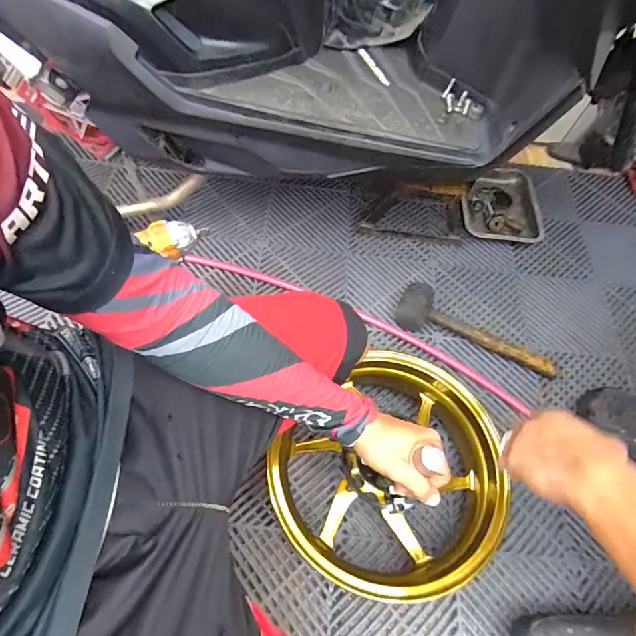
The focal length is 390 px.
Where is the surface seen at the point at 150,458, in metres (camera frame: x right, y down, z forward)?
(-0.166, 0.140, 0.360)

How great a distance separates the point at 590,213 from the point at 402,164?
27.95 inches

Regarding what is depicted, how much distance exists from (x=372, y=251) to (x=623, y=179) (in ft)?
2.437

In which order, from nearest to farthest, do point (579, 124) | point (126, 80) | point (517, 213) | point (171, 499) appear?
point (171, 499) → point (126, 80) → point (517, 213) → point (579, 124)

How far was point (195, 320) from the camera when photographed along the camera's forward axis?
0.350 metres

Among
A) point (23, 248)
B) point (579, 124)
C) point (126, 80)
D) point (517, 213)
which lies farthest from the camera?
point (579, 124)

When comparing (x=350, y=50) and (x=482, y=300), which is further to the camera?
(x=482, y=300)

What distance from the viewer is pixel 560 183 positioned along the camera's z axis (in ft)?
3.607

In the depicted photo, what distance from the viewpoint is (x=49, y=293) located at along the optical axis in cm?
25.9

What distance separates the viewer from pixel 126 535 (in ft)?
1.032

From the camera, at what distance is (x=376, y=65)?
2.186ft

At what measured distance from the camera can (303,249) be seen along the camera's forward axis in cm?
91.3

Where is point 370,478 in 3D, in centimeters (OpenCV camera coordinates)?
(7.4, 23.6, 54.5)

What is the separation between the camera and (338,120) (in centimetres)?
56.9

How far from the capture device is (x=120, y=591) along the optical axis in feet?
0.949

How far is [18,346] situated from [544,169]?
1.262 m

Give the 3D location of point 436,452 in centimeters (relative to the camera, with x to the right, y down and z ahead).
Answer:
(12.0, 14.1, 39.1)

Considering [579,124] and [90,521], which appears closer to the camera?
[90,521]

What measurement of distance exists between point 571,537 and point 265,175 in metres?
0.803

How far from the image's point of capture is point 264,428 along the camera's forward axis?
0.440 meters

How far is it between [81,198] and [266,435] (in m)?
0.303

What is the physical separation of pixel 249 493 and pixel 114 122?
1.992ft
